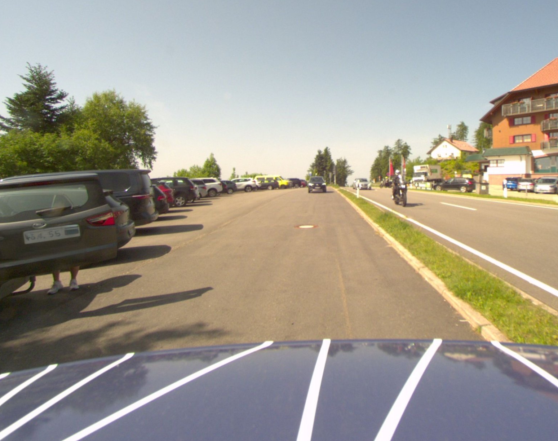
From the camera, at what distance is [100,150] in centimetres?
2282

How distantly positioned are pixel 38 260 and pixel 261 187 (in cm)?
3694

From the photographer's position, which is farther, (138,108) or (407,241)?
(138,108)

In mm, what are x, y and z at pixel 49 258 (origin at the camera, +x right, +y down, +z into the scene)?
(-2374, 356, 3978)

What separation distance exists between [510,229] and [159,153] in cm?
2799

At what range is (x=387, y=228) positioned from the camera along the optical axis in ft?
29.4

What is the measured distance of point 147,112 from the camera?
2789cm

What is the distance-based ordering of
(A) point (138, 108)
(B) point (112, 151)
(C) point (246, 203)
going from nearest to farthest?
1. (C) point (246, 203)
2. (B) point (112, 151)
3. (A) point (138, 108)

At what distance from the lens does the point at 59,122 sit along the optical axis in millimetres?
24120

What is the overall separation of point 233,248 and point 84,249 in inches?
168

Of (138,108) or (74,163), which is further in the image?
(138,108)

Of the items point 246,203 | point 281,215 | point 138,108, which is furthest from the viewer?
point 138,108

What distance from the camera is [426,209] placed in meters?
14.1

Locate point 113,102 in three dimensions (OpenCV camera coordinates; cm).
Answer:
(-1296, -954, 2747)

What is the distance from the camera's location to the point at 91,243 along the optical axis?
409 centimetres

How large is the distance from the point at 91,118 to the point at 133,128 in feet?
11.7

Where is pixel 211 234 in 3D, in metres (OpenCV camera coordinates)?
(-1.94, 0.36, 10.48)

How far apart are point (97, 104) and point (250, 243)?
2223cm

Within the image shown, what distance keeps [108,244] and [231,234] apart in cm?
599

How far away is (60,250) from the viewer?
4.01 m

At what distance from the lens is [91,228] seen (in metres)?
4.10

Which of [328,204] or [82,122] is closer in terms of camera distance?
[328,204]

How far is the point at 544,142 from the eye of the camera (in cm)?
4276
